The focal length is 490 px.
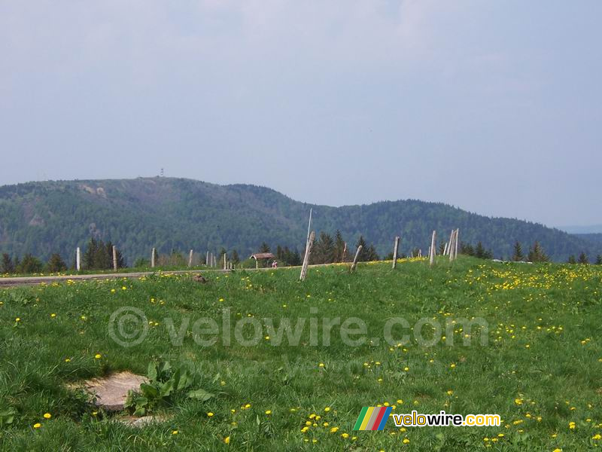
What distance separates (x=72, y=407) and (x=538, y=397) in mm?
7463

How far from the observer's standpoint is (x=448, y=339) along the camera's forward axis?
13367 mm

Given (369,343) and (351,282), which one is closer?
(369,343)

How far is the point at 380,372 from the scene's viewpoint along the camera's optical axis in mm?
9594

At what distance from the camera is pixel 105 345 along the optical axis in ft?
30.7

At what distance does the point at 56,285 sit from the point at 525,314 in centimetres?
1538

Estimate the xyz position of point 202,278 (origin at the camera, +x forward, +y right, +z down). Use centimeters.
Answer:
(1667, -340, 180)

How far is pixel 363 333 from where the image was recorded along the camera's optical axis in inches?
530

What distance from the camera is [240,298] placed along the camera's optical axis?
1521 centimetres

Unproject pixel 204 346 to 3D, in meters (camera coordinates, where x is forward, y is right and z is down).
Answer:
(10.80, -2.15, 2.67)

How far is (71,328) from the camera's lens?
33.3ft

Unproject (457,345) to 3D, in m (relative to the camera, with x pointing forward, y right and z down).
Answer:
(12.99, 4.18, 3.19)

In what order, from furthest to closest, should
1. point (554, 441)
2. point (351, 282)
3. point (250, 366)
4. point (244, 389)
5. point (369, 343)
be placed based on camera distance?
point (351, 282) > point (369, 343) > point (250, 366) > point (244, 389) > point (554, 441)

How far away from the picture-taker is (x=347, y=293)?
60.0 feet

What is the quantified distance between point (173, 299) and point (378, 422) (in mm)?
8667

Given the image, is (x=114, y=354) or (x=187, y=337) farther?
(x=187, y=337)

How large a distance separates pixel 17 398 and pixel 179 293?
8404 mm

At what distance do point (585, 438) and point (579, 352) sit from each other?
251 inches

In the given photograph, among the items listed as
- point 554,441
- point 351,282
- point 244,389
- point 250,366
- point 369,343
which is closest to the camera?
point 554,441

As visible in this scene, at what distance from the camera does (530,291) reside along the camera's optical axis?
1981 cm

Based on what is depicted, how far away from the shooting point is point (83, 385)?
7.23m

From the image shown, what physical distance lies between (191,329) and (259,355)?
1.95 meters

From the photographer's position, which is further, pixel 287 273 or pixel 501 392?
pixel 287 273
